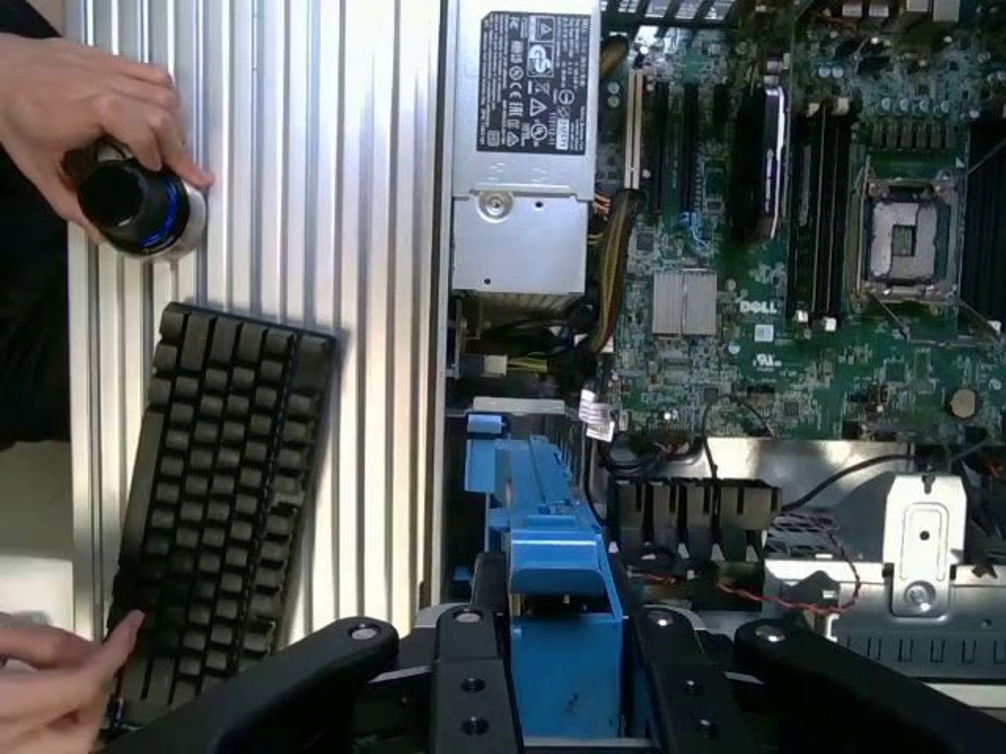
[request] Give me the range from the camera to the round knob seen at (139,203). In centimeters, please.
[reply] Maybe 39.9 cm.
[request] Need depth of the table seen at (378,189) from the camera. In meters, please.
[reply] Close to 0.460 m.
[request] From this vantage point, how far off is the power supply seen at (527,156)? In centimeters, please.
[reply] 28.7 cm.
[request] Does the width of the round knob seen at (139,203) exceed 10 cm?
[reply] no
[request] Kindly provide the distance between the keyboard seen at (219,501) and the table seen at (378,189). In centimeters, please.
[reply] About 25.4 cm apart.
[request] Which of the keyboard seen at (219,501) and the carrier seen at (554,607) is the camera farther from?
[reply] Farther: the keyboard
